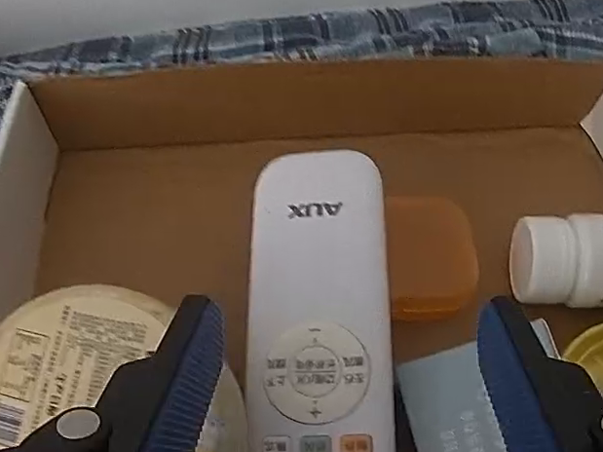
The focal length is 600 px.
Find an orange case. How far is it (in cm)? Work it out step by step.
Pixel: (435, 257)
Edges: (429, 196), (437, 322)
Span in pixels = √((437 − 429)² + (322 − 196)²) = 126 px
Real span ≈ 4.3 cm
Depth = focal length × real span ÷ span in pixels = 600 × 4.3 ÷ 126 = 20.5 cm
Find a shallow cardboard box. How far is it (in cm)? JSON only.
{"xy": [12, 179], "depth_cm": 17.5}
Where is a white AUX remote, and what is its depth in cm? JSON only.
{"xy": [320, 335], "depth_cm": 15.8}
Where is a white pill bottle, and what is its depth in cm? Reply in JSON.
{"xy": [596, 259], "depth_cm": 18.0}
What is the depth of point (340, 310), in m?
0.162
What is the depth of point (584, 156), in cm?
24.3
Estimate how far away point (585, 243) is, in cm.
18.3
